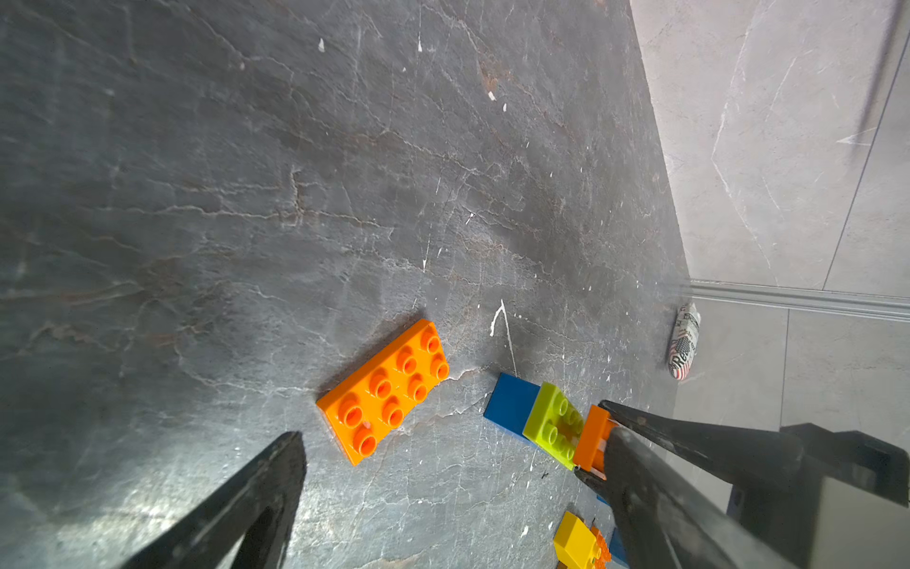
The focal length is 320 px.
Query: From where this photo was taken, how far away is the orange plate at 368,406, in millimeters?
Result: 143 millimeters.
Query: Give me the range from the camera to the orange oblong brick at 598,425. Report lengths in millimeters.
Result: 175 millimeters.
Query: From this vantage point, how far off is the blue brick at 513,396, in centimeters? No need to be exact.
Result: 21 centimeters.
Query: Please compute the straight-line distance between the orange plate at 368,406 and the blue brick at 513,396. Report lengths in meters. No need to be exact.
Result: 0.11 meters.
